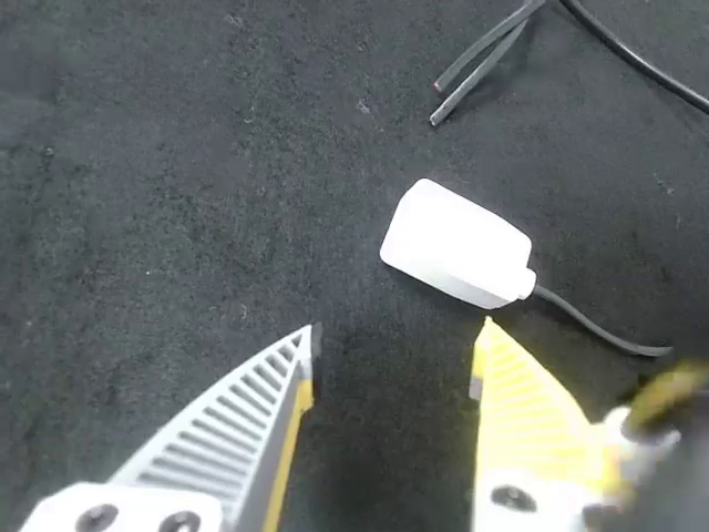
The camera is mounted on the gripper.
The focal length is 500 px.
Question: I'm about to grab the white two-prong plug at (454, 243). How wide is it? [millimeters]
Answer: Around 33 mm

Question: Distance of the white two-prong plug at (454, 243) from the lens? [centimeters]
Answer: Around 17.4 cm

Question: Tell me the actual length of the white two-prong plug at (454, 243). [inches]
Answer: Around 2.2 in

